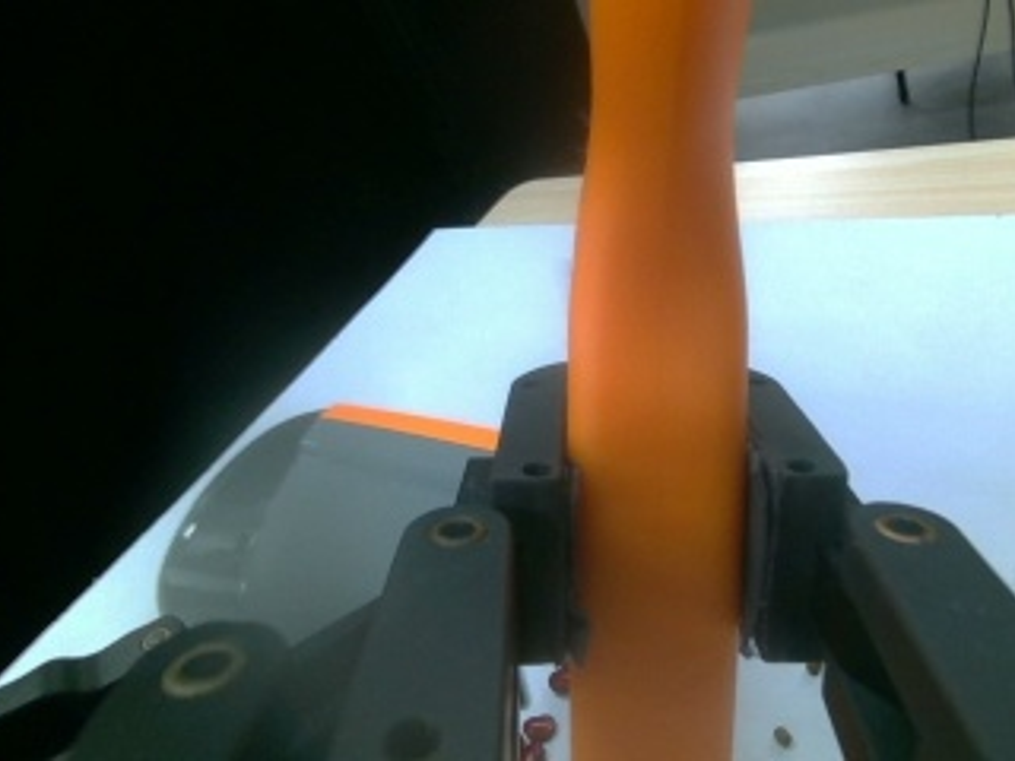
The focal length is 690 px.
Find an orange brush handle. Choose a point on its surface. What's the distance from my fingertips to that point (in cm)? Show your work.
Where the fingertips would meet: pixel (630, 419), depth ≈ 11.2 cm
Orange brush handle: pixel (658, 283), depth ≈ 8.0 cm
Ahead = object depth - fingertip depth = 8.0 - 11.2 = -3.2 cm
Right of the fingertips ≈ 0.1 cm
Down from the fingertips ≈ -1.8 cm
Distance = sqrt(ahead^2 + right^2 + down^2) = sqrt((-3.2)^2 + 0.1^2 + (-1.8)^2) = 3.7 cm
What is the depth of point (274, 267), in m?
0.881
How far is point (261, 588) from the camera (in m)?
0.327
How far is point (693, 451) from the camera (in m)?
0.083
